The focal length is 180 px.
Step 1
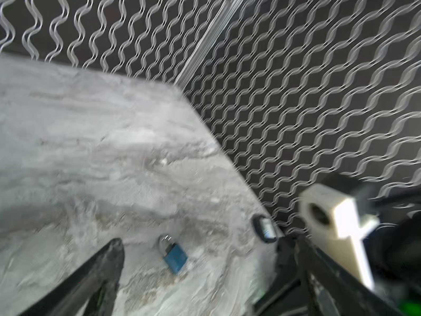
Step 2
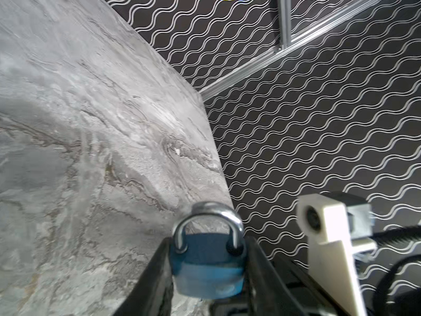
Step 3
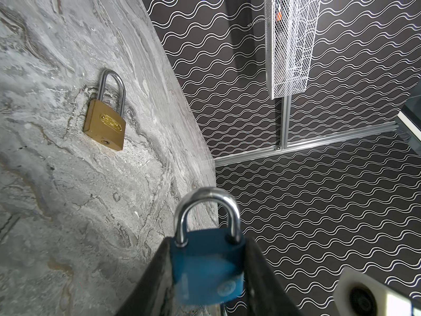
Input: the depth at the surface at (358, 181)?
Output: About 31.2 inches
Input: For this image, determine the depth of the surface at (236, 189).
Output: About 37.7 inches
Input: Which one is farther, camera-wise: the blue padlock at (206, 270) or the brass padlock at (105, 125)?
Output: The brass padlock
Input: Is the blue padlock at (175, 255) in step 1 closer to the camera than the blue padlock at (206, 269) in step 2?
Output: No
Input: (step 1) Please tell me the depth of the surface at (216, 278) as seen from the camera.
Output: About 15.2 inches
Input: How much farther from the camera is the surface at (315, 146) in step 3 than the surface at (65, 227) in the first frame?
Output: 26.7 inches
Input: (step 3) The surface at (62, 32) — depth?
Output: About 7.9 inches
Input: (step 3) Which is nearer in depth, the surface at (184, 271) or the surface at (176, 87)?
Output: The surface at (184, 271)
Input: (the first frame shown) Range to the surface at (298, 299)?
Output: About 5.8 inches
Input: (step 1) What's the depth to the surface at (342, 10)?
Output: About 18.4 inches
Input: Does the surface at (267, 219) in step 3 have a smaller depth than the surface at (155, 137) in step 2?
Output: No
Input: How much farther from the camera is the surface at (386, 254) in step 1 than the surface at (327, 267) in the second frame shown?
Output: 1.2 inches
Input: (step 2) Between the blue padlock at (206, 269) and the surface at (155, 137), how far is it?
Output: About 12.7 inches
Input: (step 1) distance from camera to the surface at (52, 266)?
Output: About 9.5 inches
